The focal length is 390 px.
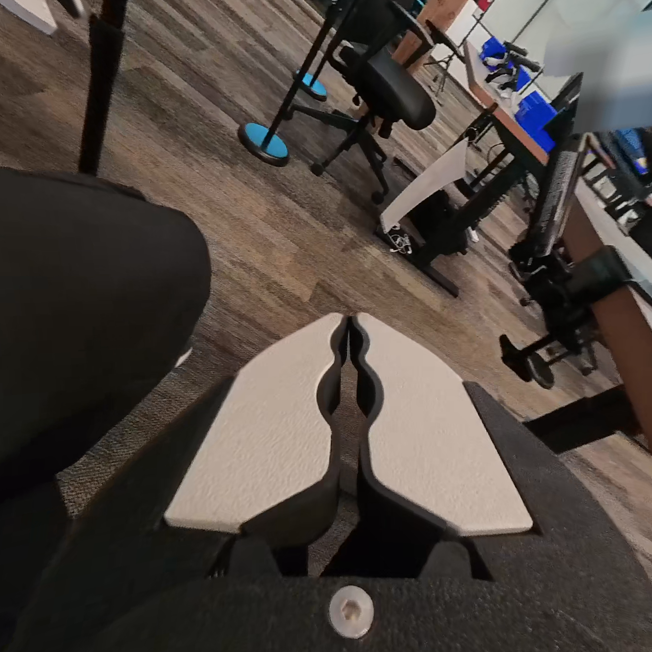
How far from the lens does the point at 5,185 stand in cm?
19.7

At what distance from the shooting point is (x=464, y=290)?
217.6 centimetres

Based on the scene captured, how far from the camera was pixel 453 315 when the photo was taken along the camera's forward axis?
193.4 cm

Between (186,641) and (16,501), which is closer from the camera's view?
(186,641)

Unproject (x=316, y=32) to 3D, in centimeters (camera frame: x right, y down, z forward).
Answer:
(-5.8, -246.3, 336.7)

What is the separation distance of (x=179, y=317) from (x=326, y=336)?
290 mm

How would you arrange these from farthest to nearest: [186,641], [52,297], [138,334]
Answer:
1. [138,334]
2. [52,297]
3. [186,641]

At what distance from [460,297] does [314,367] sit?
2.138 metres

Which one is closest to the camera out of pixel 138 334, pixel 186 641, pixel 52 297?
pixel 186 641

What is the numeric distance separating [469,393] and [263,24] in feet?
10.880

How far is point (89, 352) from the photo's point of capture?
0.199 meters

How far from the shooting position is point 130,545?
0.061 metres

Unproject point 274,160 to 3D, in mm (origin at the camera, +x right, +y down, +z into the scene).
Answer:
(-212, -726, 1750)

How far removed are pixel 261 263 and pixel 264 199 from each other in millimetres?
371

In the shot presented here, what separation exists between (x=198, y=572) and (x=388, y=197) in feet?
7.837

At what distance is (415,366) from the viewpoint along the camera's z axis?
0.100 metres

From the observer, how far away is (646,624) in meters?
0.048

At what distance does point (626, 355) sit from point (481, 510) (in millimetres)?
284

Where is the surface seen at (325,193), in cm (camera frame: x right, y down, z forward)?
(1.2, -63.6, 189.0)

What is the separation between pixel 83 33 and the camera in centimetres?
154.5

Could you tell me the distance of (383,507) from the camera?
0.068m

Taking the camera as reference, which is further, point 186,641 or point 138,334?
point 138,334

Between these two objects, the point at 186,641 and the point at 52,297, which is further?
the point at 52,297
